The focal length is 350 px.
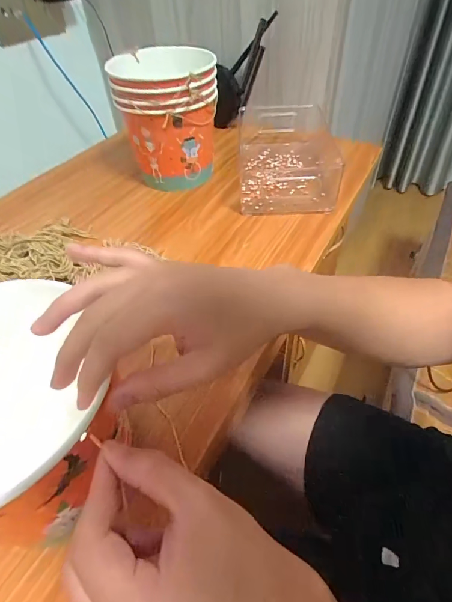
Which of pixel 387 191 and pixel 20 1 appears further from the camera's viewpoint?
pixel 387 191

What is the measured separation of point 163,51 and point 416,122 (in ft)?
4.569

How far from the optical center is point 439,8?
3.700 feet

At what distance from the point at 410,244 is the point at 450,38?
77.3 cm

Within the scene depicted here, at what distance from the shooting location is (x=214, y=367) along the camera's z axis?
20.8cm

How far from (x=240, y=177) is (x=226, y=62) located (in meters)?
0.671

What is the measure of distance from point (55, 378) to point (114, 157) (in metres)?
0.588

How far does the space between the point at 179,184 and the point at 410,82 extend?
1.272 metres

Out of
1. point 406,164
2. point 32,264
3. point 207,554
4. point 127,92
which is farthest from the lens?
point 406,164

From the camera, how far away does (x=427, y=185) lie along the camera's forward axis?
5.898 feet

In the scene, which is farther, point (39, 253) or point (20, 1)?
point (20, 1)

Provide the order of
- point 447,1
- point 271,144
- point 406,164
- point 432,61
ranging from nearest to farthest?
point 271,144, point 447,1, point 432,61, point 406,164

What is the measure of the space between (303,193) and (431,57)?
121.0 cm

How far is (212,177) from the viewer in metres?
0.606

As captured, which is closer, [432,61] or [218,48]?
[218,48]

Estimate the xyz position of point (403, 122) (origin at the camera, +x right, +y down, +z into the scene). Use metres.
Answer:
(0.768, -0.775, 1.501)

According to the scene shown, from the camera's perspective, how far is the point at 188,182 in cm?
59.1

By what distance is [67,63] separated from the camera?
828 mm

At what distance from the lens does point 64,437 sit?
18.5 centimetres

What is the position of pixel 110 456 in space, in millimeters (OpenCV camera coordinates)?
(-60, 81, 180)

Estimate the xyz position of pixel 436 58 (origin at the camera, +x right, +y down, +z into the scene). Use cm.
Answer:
(79.3, -91.5, 130.6)

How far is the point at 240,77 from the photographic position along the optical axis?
758 mm

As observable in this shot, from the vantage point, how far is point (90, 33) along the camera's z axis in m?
0.814
